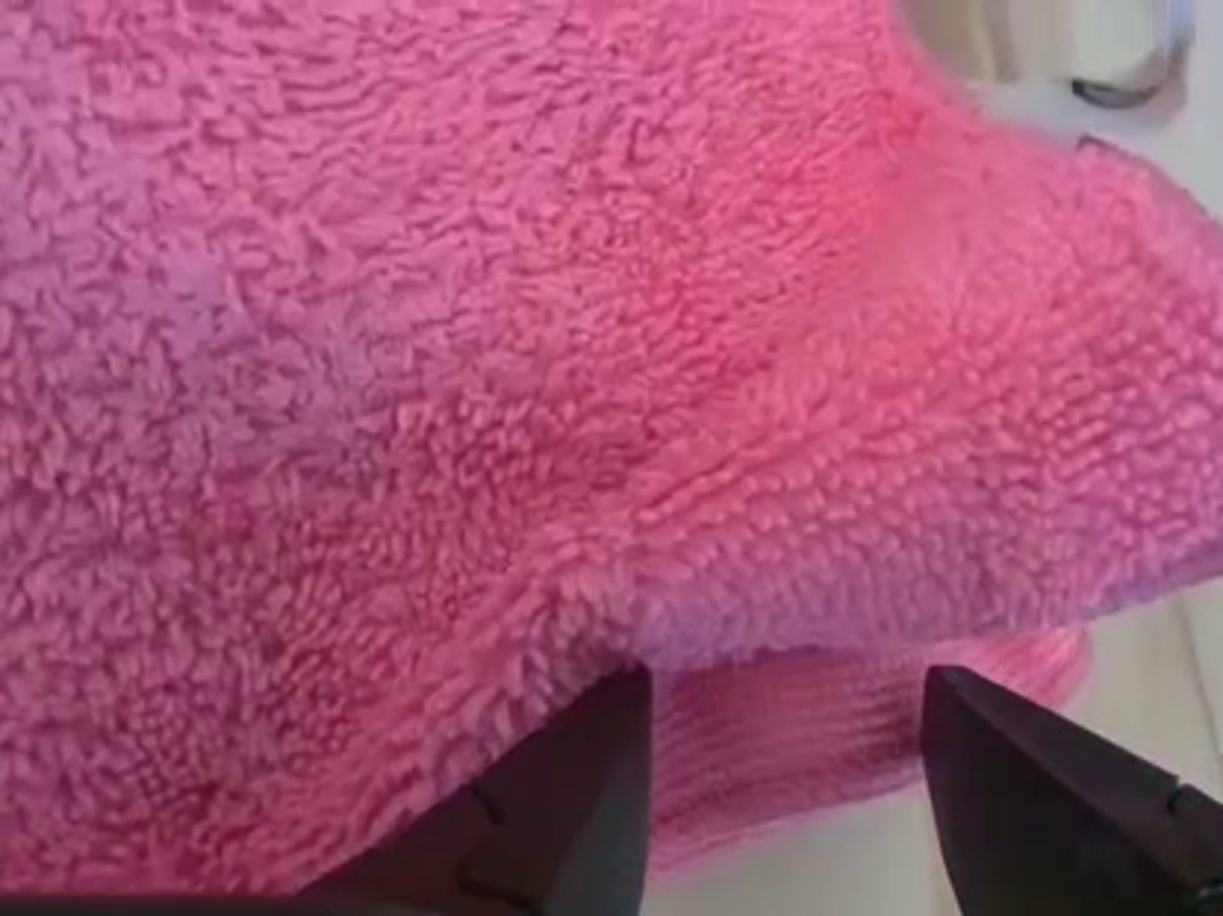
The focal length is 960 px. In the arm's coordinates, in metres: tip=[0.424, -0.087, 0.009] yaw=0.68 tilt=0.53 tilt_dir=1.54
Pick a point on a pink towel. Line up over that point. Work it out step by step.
Pink towel: at (396, 357)
Spot straight below the gripper: (792, 700)
Gap right in the image ~ -0.044 m
Gap up in the image ~ 0.037 m
Image right, in the arm's axes = (cos(yaw), sin(yaw)) = (cos(0.68), sin(0.68)) = (0.778, 0.629)
Image up, in the arm's axes = (-sin(yaw), cos(yaw)) = (-0.629, 0.778)
Move = gap right * image right + gap up * image up = -0.044 * (0.778, 0.629) + 0.037 * (-0.629, 0.778) = (-0.058, 0.001) m
Goal = tip + move = (0.424, -0.087) + (-0.058, 0.001) = (0.366, -0.086) m
Length of the move = sqrt((-0.058)**2 + 0.001**2) = 0.058 m
Lined up before moving (within 0.02 m)? 0.058 >= 0.02, so no
